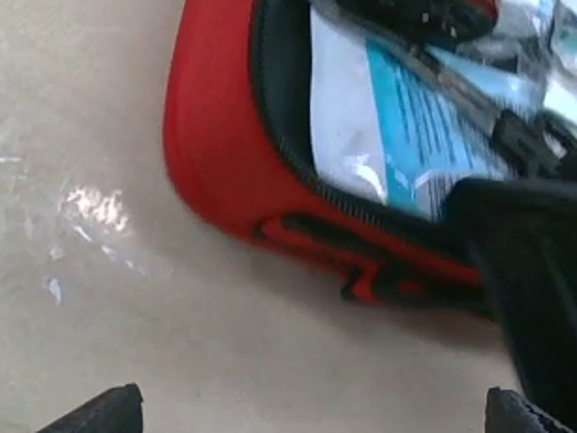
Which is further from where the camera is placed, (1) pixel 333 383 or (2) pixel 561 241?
(1) pixel 333 383

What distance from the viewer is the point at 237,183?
0.707ft

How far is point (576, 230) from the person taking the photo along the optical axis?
0.148 meters

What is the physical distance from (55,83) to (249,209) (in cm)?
7.5

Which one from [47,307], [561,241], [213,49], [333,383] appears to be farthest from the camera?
[333,383]

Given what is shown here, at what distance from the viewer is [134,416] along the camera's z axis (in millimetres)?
143

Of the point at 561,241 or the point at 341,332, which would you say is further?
the point at 341,332

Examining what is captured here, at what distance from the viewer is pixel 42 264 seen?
0.771 feet

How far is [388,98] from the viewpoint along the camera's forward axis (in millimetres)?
257

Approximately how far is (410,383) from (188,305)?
94 mm

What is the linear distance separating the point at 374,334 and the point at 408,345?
0.016 m

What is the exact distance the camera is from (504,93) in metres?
0.274

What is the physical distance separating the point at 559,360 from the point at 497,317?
0.072 ft

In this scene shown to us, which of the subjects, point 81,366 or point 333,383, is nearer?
point 81,366

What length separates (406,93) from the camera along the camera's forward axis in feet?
0.855

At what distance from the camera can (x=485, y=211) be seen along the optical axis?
0.175 meters

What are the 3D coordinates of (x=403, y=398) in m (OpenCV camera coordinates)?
(0.045, 0.071, 0.279)

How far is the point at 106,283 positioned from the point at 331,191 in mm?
91

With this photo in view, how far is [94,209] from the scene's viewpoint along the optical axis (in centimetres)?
24.3

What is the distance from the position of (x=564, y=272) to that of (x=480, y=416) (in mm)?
156

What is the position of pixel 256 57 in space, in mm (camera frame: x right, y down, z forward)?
(-7, -38, 185)

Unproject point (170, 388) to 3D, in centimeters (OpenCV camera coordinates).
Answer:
(-3.9, 5.8, 24.5)

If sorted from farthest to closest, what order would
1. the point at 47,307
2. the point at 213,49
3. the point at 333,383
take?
the point at 333,383, the point at 47,307, the point at 213,49
